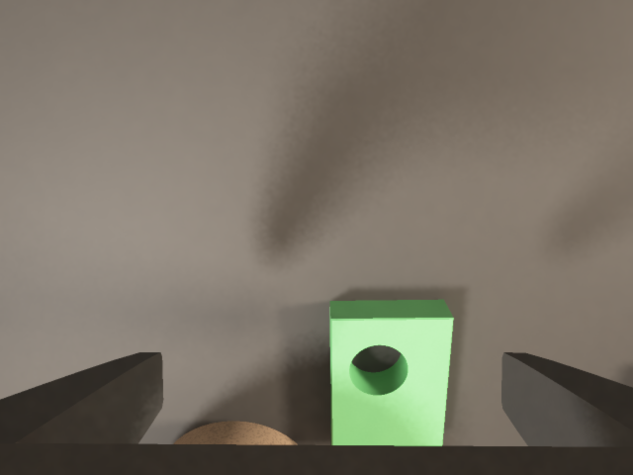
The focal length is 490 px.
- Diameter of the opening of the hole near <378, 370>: 2.3 cm
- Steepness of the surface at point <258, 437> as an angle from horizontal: 78°
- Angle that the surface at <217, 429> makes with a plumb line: 13°
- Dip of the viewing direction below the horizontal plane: 71°
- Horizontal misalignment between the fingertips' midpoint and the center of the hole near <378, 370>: 3.1 cm
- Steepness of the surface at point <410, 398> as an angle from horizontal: 0°
